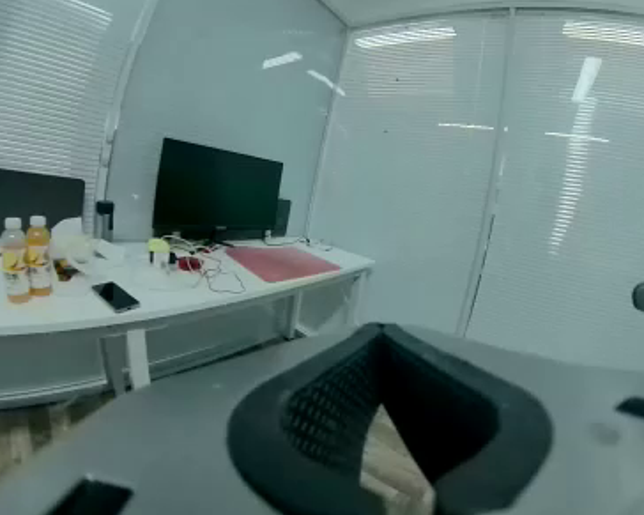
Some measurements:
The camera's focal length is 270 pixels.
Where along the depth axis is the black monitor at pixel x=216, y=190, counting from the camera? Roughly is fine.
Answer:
47 inches
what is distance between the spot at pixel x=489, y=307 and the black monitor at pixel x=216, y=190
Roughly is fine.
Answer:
58 inches
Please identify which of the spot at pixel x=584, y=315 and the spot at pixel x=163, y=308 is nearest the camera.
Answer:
the spot at pixel x=163, y=308
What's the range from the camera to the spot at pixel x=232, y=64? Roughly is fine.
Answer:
45 inches
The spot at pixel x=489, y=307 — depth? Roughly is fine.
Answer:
49 inches
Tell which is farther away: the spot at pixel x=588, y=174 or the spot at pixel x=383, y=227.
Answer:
the spot at pixel x=383, y=227
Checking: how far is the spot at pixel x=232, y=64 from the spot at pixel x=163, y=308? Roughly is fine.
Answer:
46 inches
